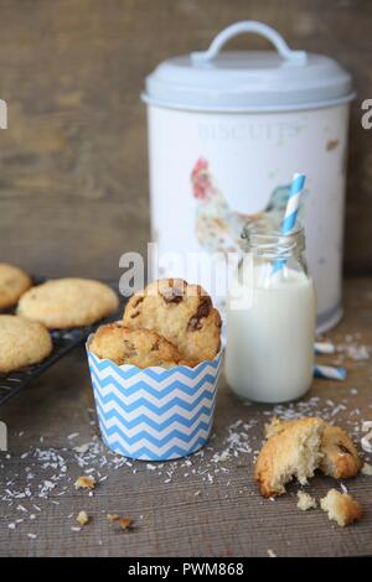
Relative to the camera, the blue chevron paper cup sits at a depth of 715 millimeters.
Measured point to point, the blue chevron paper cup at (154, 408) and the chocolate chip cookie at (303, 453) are 94 millimeters apart.
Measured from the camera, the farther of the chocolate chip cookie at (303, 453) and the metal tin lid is the metal tin lid.
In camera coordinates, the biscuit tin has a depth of 841 millimeters.
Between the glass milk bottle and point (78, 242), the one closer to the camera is the glass milk bottle.
